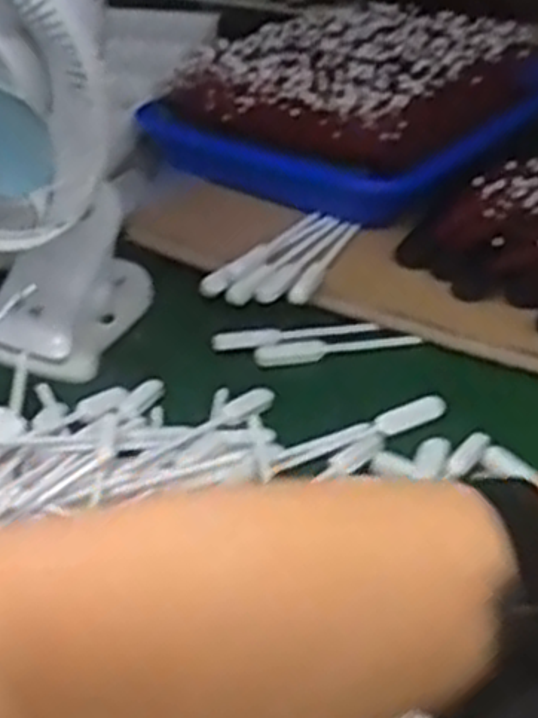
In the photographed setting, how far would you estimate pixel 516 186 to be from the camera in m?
0.789

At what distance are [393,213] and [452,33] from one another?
0.280 m

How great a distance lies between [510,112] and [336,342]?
0.294m

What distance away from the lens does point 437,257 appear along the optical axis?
0.775 meters

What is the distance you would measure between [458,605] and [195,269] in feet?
1.830

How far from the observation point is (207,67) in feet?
2.943

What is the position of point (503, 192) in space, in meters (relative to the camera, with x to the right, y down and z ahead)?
(0.167, -0.119, 0.781)

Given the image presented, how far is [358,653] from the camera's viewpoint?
0.905 feet

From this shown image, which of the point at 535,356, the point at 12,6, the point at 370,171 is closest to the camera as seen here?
the point at 12,6

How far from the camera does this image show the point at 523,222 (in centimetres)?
76.3

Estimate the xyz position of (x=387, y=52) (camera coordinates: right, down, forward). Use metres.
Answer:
(0.101, -0.265, 0.936)

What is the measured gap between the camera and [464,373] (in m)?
0.714

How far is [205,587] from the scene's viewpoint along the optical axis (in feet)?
0.864

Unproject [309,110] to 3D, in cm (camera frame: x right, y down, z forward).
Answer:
(3.2, -19.5, 84.7)

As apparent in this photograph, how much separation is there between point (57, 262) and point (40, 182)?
0.123 metres

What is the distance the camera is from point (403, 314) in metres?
0.745

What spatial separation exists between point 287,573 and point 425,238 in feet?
1.799

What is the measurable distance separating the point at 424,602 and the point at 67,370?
0.469 metres

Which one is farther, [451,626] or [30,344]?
[30,344]

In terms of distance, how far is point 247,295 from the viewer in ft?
2.479

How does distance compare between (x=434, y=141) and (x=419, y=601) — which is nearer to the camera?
(x=419, y=601)

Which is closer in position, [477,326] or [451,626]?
[451,626]

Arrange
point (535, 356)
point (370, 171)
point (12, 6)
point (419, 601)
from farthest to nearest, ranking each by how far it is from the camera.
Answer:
point (370, 171), point (535, 356), point (12, 6), point (419, 601)
